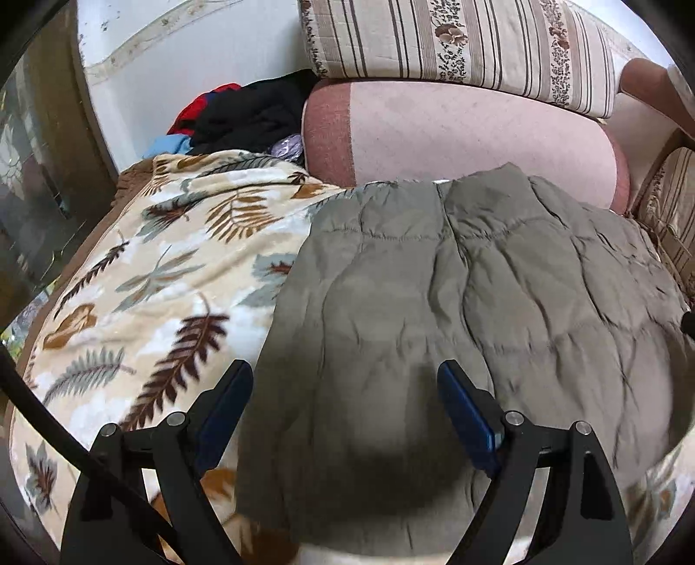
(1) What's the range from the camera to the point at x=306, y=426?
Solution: 0.120 m.
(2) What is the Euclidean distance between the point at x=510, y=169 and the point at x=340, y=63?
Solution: 0.377 m.
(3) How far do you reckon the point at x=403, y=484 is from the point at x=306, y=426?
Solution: 0.056 m.
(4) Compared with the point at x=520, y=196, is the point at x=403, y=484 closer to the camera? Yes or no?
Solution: Yes.
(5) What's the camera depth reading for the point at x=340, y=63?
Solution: 0.365 m.
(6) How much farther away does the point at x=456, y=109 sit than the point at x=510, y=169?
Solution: 0.158 m.
